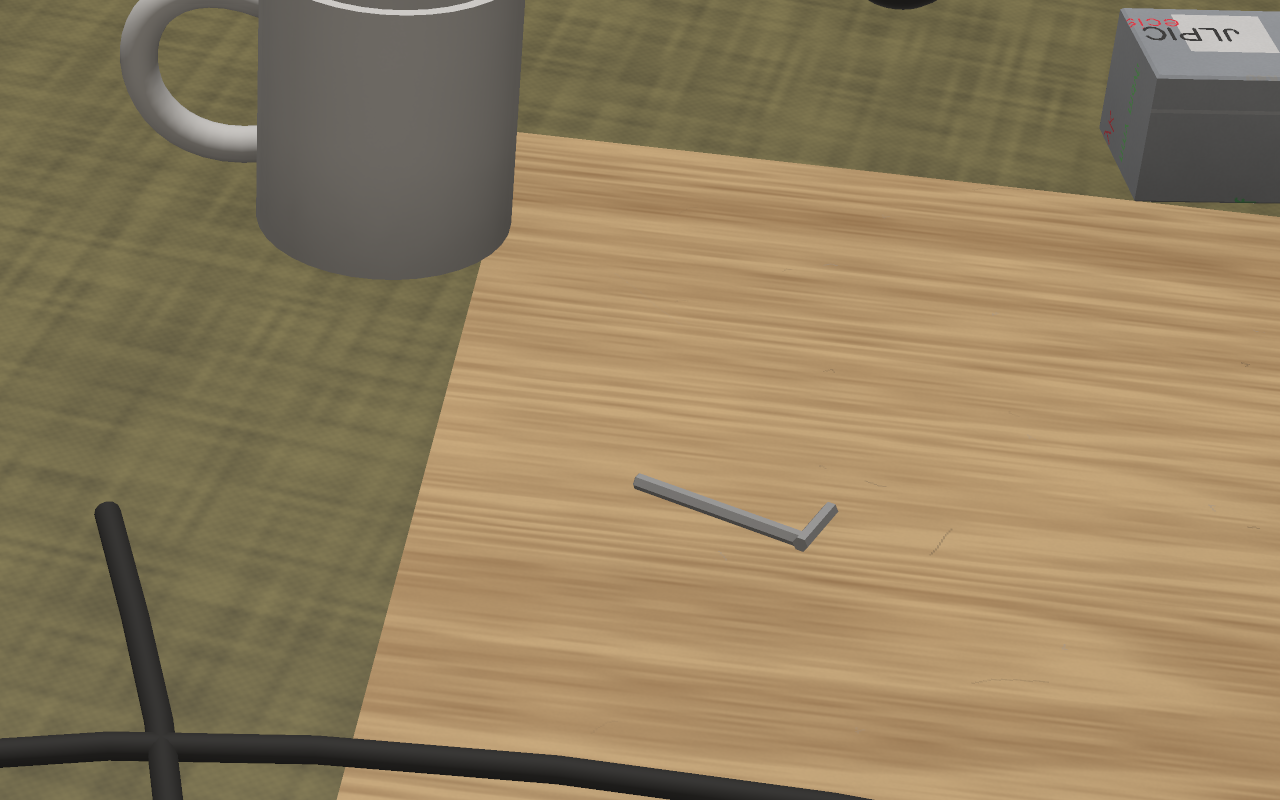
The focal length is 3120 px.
what depth is the hex key at [738, 514] at
Use centimetres. Digits only.
73.9

what depth is the mug at [362, 126] at
Use centimetres. Digits only.
79.9

what depth is the surface at [243, 39] at
Use centimetres. Digits only.
93.8

what depth is the surface at [149, 2] at
Use centimetres. Digits only.
81.5

what depth is the surface at [271, 85] at
Use centimetres. Digits only.
81.1

what depth is the surface at [970, 107] at
Use centimetres. Digits only.
93.7

In this picture, how far from the camera is the surface at [375, 239]? Use centimetres. Digits only.
81.7

